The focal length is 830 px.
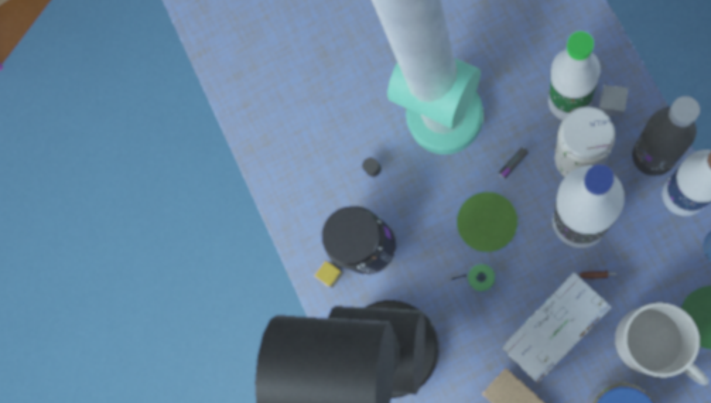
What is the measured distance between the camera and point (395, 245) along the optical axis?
46.05 inches

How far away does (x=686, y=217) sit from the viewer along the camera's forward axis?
3.651 ft

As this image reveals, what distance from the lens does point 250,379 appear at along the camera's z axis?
214.1cm

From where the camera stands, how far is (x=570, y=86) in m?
1.026

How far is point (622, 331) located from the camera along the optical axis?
1.030m

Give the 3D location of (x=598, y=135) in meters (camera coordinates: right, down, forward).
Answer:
(0.298, -0.081, 1.006)

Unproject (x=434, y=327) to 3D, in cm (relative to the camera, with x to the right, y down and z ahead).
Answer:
(11.0, 17.5, 114.8)

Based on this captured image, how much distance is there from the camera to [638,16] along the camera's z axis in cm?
209.6

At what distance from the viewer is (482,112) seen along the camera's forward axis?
3.830 ft

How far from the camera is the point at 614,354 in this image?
1102 millimetres

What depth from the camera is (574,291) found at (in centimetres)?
105.3

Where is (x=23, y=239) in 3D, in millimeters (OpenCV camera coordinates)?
(-910, 105, 2335)
